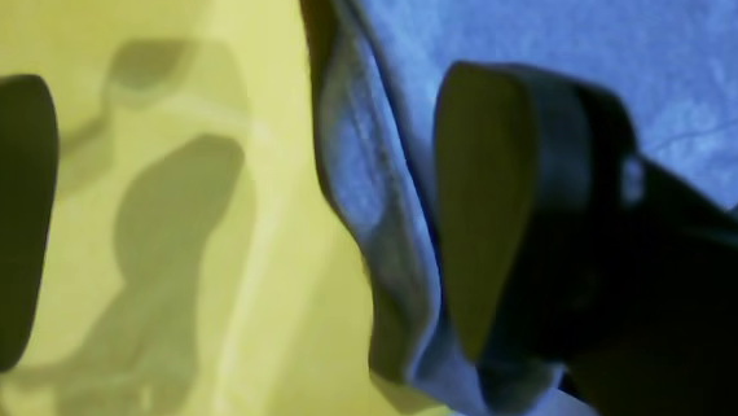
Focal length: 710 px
3 inches: is the spot at (275,375) farther than that from the camera?
[A] No
[B] Yes
[B]
10 inches: is the spot at (53,267) farther than that from the camera?
[A] Yes
[B] No
[B]
4 inches: is the spot at (137,163) farther than that from the camera?
[A] Yes
[B] No
[A]
